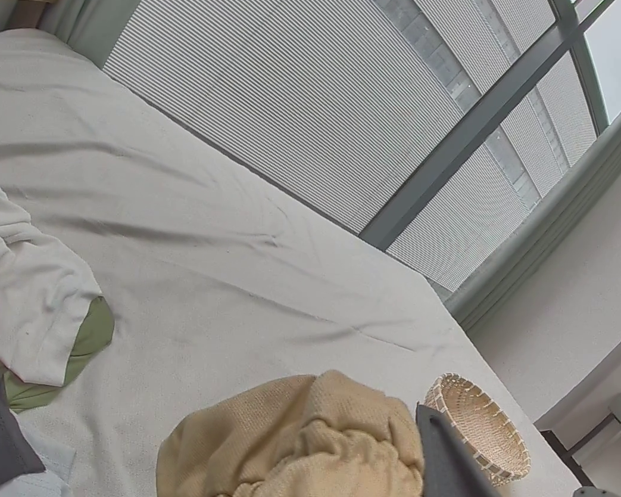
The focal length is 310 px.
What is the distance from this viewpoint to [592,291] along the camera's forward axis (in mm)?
1336

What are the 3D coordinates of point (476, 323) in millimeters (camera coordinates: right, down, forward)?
(1078, 514, 1811)

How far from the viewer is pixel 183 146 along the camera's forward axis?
0.874 metres

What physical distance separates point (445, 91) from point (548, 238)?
46.11 inches

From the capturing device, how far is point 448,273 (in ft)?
5.516

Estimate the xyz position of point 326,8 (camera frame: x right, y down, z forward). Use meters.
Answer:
(0.007, -0.876, 0.969)

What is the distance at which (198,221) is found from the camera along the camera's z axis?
0.630 metres

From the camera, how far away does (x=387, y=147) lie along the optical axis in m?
1.339

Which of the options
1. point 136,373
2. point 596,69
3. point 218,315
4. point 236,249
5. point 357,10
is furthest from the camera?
point 596,69

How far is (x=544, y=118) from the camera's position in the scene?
4.105 feet

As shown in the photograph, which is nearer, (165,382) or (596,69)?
(165,382)

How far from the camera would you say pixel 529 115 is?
1234 mm

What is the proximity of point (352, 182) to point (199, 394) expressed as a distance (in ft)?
3.925

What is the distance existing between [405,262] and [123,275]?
1383 mm

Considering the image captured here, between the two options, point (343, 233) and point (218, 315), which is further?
point (343, 233)

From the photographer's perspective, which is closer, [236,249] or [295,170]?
[236,249]

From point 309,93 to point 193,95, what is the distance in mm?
429

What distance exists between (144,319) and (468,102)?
60.70 inches

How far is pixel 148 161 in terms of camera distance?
0.671m

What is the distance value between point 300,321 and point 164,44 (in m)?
1.021

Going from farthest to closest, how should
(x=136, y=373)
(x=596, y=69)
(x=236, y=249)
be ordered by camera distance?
(x=596, y=69), (x=236, y=249), (x=136, y=373)

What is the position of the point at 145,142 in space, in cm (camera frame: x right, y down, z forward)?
(-41.4, -25.0, 72.4)

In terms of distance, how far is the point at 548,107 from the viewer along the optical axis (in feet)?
4.004
